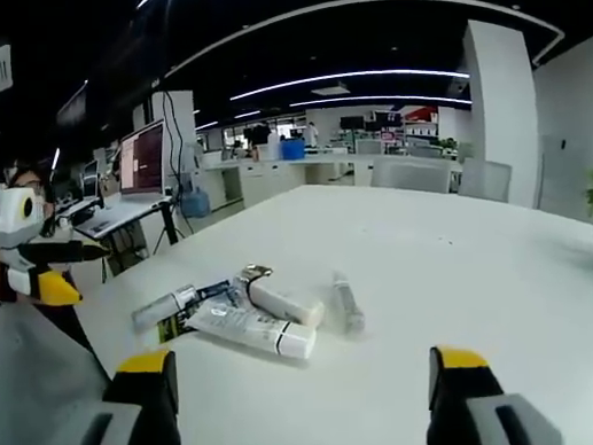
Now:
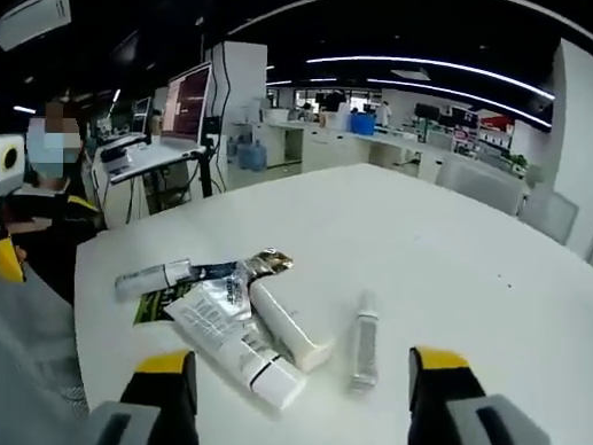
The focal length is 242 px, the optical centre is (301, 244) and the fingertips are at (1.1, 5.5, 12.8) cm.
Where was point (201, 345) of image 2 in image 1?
[226, 337]
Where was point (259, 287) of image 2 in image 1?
[256, 286]
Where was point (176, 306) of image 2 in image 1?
[195, 318]
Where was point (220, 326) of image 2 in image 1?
[238, 318]
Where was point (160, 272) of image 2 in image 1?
[170, 300]
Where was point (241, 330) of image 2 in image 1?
[254, 316]
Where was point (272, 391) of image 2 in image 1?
[294, 346]
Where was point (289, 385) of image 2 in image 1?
[303, 340]
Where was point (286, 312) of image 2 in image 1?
[281, 295]
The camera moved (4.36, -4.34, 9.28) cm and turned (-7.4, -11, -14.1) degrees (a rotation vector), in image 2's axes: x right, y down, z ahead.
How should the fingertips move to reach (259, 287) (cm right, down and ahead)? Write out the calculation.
Same point in image 1: (256, 286)
Lens distortion: small
Without the rotation = (256, 286) rotated by (7.4, 11, 14.1) degrees = (298, 248)
Disparity in x = 298 - 259 = 39 px
Pixels from centre = 298 - 301 = -3 px
Depth = (focal length × move right - pixels from centre × move ahead) / disparity = (242 × 4.36 - (-3) × 9.28) / 39 = (1055.12 - (-27.84)) / 39 = 1082.96 / 39 = 27.8 cm
Right of the camera = (x - centre x) × depth / focal length = (259 - 301) × 27.8 / 242 = -4.8 cm
Down from the camera = (y - centre y) × depth / focal length = (287 - 244) × 27.8 / 242 = 4.9 cm
Offset = (right, down, depth) - fingertips = (-4.8, 4.9, 27.8) - (1.1, 5.5, 12.8) = (-5.9, -0.6, 15.0) cm
Between the fingers? no
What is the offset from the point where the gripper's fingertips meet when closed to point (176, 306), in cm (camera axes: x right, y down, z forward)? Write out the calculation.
Same point in image 1: (195, 318)
Lens distortion: large, but it mostly cancels out here
Without the rotation = (195, 318) rotated by (7.4, 11, 14.1) degrees = (238, 262)
Disparity in x = 238 - 176 = 62 px
Pixels from centre = 238 - 301 = -63 px
Depth = (focal length × move right - pixels from centre × move ahead) / disparity = (242 × 4.36 - (-63) × 9.28) / 62 = (1055.12 - (-584.64)) / 62 = 1639.76 / 62 = 26.4 cm
Right of the camera ≈ -15.5 cm
Down from the camera ≈ 7.7 cm
Offset = (right, down, depth) - fingertips = (-15.5, 7.7, 26.4) - (1.1, 5.5, 12.8) = (-16.6, 2.2, 13.6) cm
Between the fingers? no
